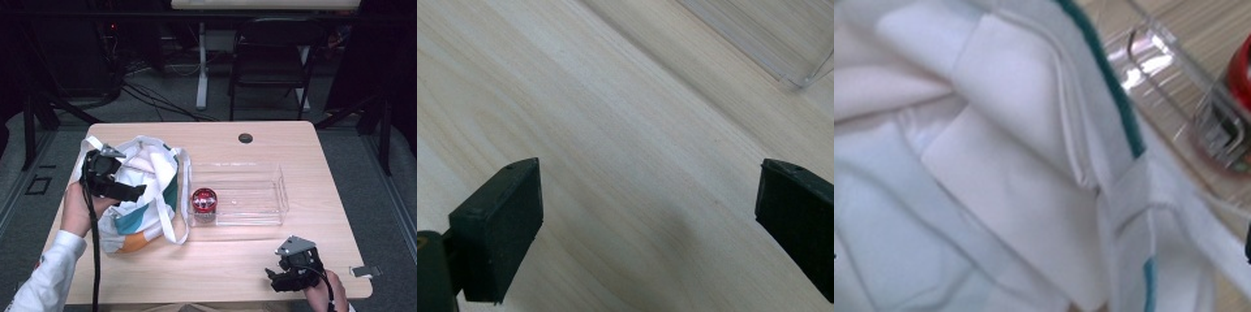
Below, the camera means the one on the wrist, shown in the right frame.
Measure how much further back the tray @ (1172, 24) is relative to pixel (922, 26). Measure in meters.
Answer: 0.06
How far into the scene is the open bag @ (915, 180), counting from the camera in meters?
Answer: 0.27
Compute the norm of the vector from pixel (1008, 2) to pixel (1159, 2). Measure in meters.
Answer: 0.14
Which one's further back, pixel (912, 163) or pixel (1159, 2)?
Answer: pixel (1159, 2)
